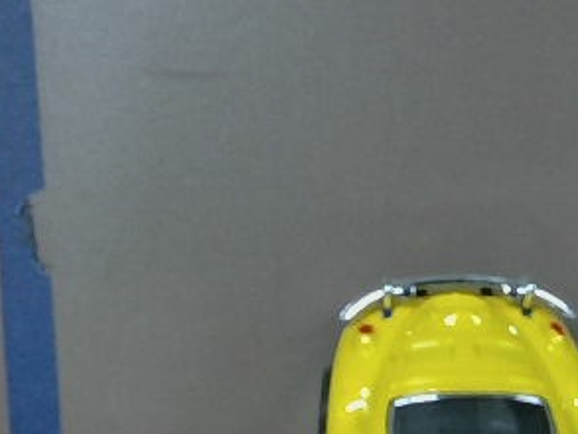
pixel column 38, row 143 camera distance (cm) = 18
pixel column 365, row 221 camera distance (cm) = 17
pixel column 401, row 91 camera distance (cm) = 18
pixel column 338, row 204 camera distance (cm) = 17
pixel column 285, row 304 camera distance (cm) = 17
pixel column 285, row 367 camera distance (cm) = 17
